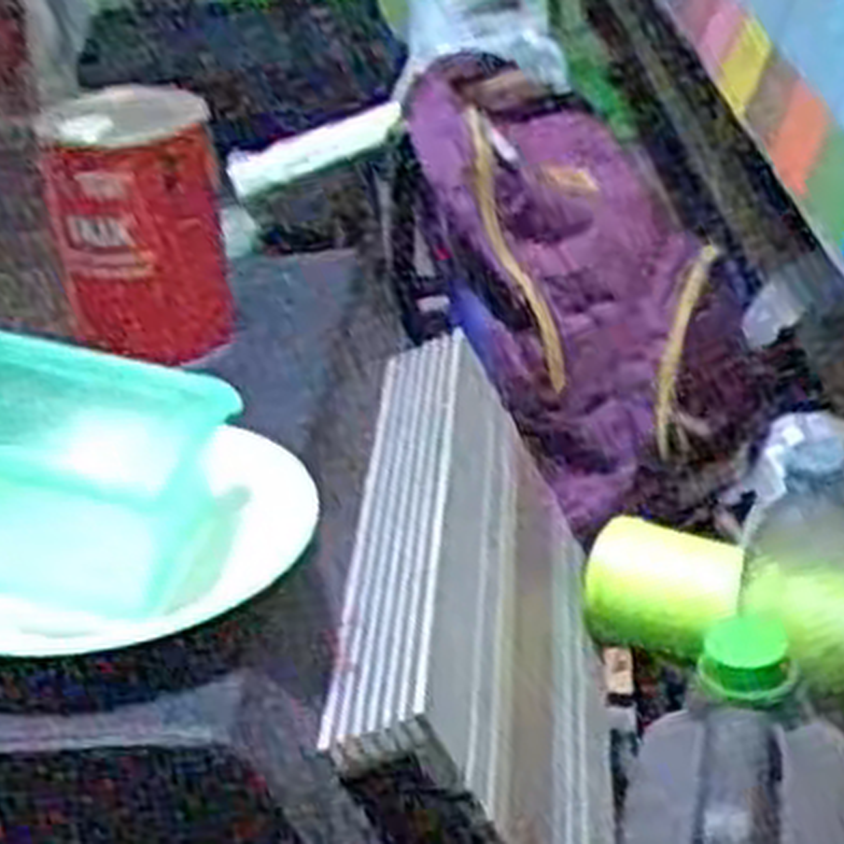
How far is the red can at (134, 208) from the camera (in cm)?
103.2
